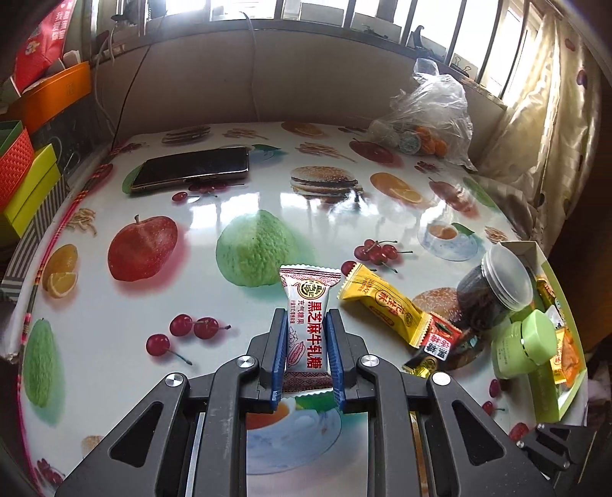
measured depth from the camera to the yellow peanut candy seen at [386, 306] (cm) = 16.7
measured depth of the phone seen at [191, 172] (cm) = 25.4
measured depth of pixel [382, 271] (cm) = 21.2
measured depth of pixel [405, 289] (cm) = 20.3
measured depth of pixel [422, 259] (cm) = 22.8
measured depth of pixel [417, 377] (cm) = 7.2
